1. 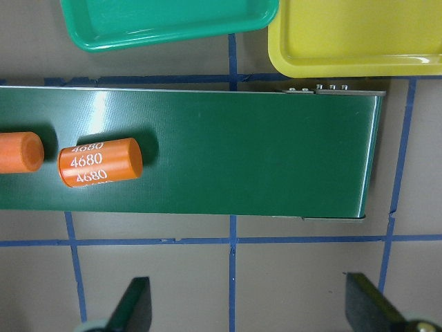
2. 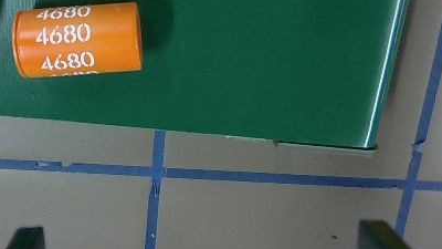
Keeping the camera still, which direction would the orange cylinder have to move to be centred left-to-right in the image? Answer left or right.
right
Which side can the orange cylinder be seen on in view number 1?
left
